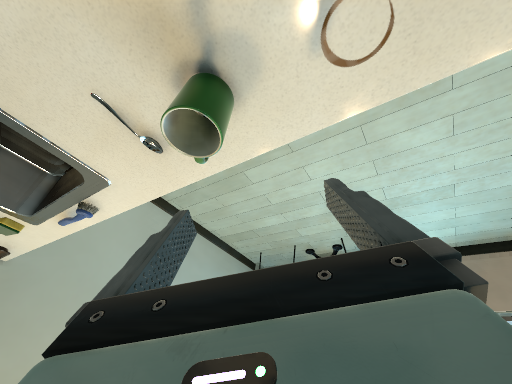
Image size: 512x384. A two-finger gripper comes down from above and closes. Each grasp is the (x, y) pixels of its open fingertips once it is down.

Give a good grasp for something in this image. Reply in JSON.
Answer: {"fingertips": [[131, 134], [145, 125]]}

